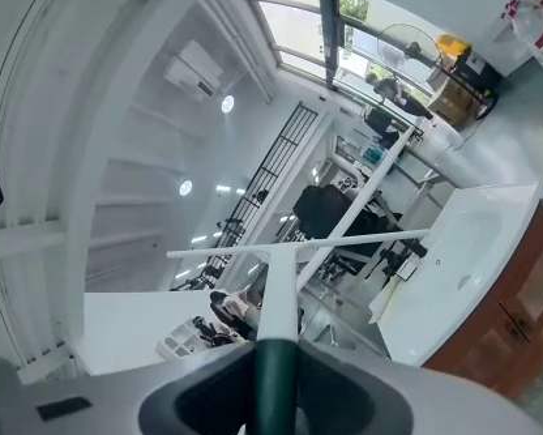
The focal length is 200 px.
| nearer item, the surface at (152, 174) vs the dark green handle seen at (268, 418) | The dark green handle seen at (268, 418) |
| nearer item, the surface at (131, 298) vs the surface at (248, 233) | The surface at (131, 298) |
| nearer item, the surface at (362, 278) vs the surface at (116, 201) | The surface at (362, 278) |
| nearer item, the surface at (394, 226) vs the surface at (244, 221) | The surface at (394, 226) |
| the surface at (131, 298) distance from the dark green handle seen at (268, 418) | 15.2 ft |
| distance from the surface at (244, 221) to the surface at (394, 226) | 19.9 ft |
